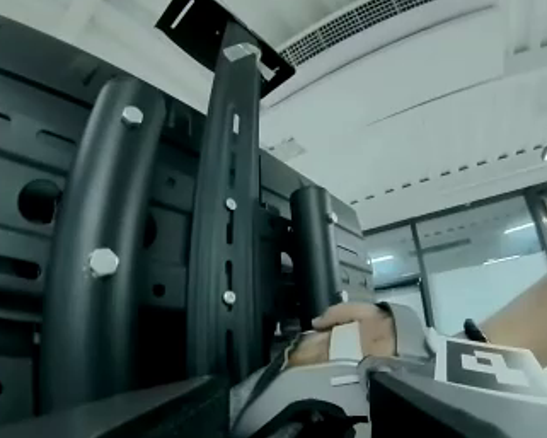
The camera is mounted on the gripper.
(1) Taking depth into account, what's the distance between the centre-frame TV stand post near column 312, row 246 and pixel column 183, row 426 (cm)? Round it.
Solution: 23
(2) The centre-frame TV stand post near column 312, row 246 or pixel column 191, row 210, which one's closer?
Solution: pixel column 191, row 210
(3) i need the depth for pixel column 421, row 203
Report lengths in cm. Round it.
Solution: 314
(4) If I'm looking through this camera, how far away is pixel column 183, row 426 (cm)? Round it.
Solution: 6
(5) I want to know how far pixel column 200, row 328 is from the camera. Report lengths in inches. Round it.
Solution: 7
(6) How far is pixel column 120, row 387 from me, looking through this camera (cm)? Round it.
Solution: 10
